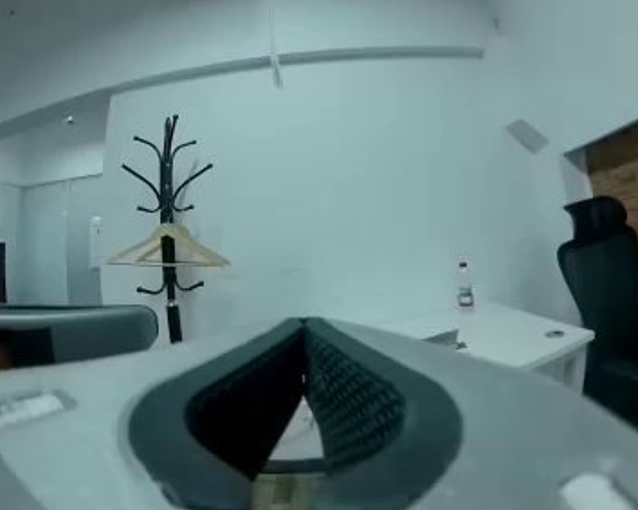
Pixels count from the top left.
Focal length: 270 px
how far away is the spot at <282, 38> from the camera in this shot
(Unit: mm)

Approximately 1171 millimetres.

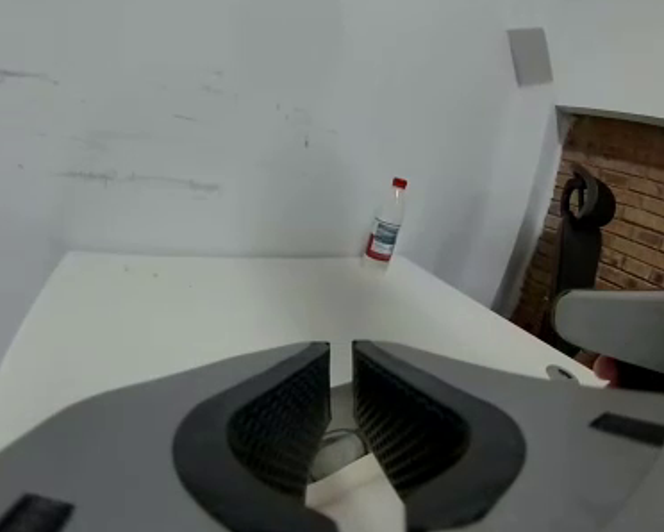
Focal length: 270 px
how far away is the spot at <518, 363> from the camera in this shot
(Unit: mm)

Approximately 416 millimetres.

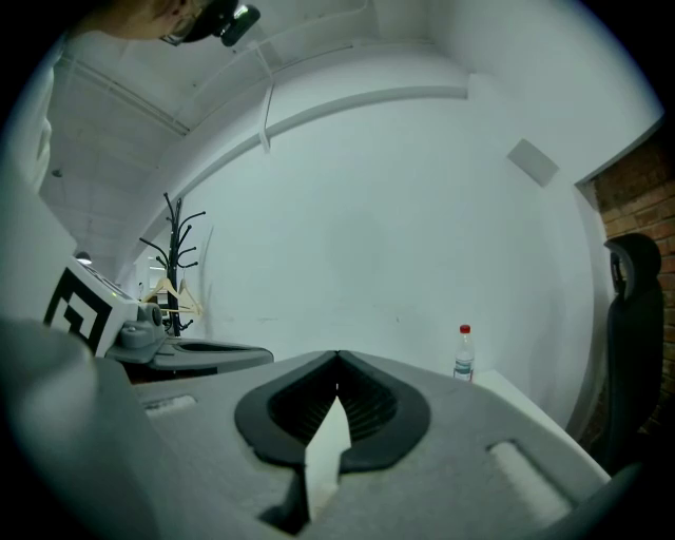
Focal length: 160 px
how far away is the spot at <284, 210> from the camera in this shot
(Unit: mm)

Approximately 724 millimetres.

